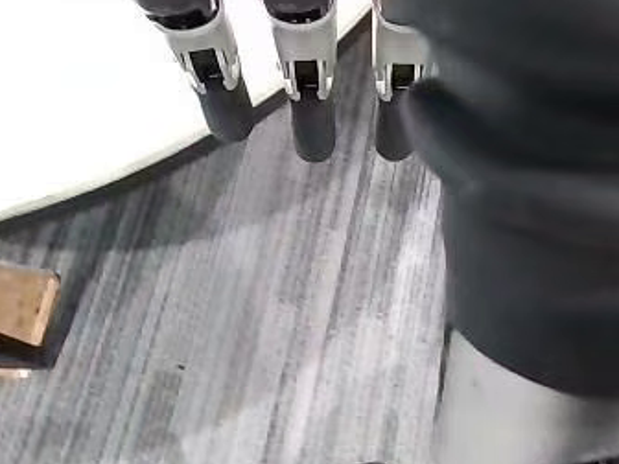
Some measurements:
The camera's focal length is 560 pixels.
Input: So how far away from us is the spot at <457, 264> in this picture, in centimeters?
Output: 7.3 cm.
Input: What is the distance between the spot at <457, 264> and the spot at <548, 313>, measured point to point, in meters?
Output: 0.013 m.
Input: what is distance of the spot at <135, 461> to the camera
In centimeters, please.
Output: 55.8 cm.
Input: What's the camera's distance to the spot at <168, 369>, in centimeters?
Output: 58.7 cm.
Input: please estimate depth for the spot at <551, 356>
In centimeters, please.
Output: 7.0 cm.
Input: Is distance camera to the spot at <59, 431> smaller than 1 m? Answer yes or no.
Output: Yes.
